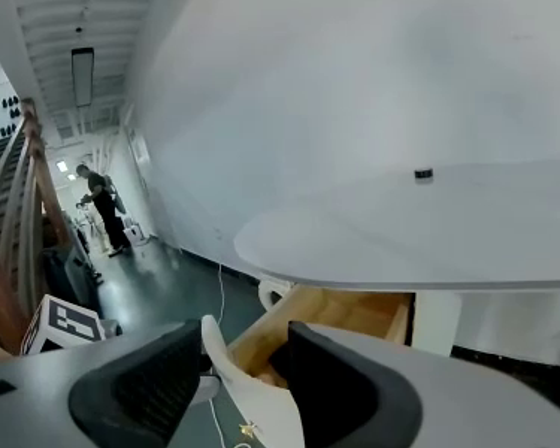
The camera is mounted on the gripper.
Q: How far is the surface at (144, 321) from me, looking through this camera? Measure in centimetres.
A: Around 148.8 cm.
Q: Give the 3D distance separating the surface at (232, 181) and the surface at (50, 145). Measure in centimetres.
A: Around 407.9 cm.
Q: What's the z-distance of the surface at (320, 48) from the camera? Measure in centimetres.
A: Around 69.0 cm.
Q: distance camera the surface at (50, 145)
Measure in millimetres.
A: Around 2601 mm.
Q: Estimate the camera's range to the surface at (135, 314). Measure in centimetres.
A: Around 159.7 cm.
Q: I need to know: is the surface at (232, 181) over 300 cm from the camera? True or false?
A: False.
